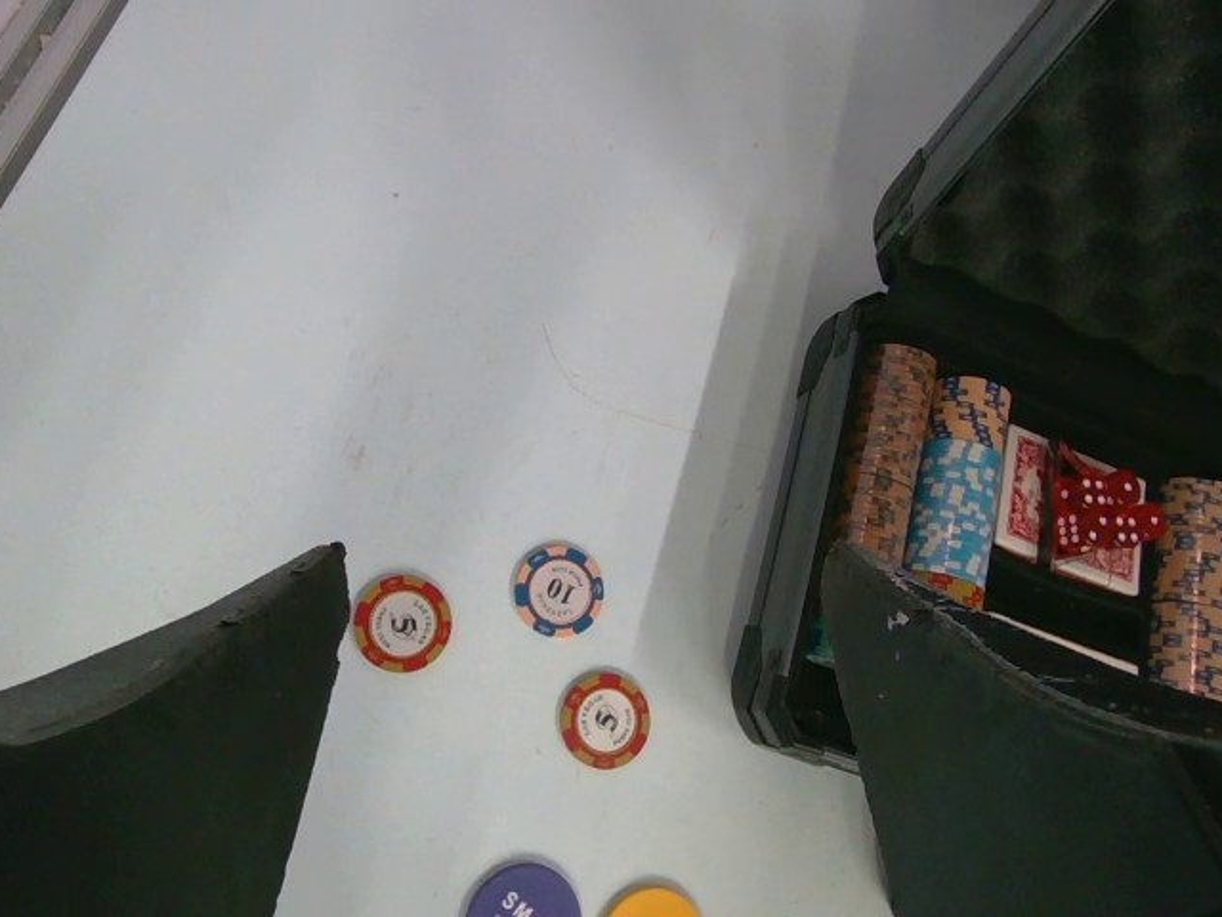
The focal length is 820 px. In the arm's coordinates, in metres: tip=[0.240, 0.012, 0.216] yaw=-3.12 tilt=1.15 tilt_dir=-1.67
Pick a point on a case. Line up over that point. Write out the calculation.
Case: pixel (1138, 209)
Going straight down, the gripper lands at: (459, 630)
Error right in the image ≈ 0.271 m
Error up in the image ≈ 0.174 m
Image right, in the arm's axes = (cos(yaw), sin(yaw)) = (cos(-3.12), sin(-3.12)) = (-1.000, -0.022)
Image up, in the arm's axes = (-sin(yaw), cos(yaw)) = (0.022, -1.000)
Move = error right × image right + error up × image up = 0.271 × (-1.000, -0.022) + 0.174 × (0.022, -1.000) = (-0.267, -0.180) m
Target = tip + move = (0.240, 0.012) + (-0.267, -0.180) = (-0.027, -0.168) m
Length of the move = √((-0.267)² + (-0.180)²) = 0.322 m
Lined up before the move (within 0.02 m)? 0.322 ≥ 0.02, so no
